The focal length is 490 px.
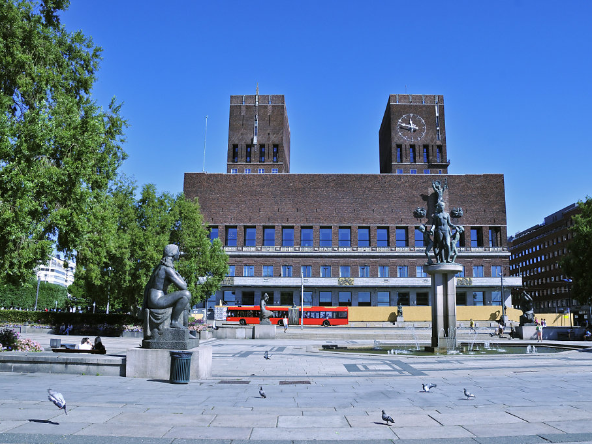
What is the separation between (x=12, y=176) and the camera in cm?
1536

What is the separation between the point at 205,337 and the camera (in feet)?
116

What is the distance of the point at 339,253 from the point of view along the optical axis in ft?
242

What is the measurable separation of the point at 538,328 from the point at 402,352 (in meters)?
15.3

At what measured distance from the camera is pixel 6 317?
45616 millimetres

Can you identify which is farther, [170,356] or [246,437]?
[170,356]

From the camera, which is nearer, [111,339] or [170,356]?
[170,356]

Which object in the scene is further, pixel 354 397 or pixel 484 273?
pixel 484 273

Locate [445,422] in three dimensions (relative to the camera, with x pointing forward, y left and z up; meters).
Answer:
(8.04, -2.49, -3.33)

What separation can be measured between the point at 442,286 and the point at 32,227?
54.3 ft

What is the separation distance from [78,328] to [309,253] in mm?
39881

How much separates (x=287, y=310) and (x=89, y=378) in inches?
1961

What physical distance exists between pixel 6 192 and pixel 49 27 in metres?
9.28

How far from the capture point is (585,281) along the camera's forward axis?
4534 centimetres

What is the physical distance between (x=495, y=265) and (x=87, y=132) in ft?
221

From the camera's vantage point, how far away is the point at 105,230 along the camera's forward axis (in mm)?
20448

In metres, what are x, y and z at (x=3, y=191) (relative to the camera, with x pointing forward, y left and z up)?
(15.99, 9.40, 0.98)

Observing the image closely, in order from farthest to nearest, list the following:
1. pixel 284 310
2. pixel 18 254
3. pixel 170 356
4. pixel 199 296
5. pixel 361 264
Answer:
pixel 361 264, pixel 284 310, pixel 199 296, pixel 18 254, pixel 170 356

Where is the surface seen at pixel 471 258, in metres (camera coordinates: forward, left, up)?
(72.63, -26.48, -5.56)

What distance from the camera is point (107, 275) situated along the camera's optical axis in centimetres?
3801

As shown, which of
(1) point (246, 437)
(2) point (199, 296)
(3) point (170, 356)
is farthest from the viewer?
(2) point (199, 296)

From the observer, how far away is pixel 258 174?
7829cm

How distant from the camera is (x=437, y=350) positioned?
2158 cm
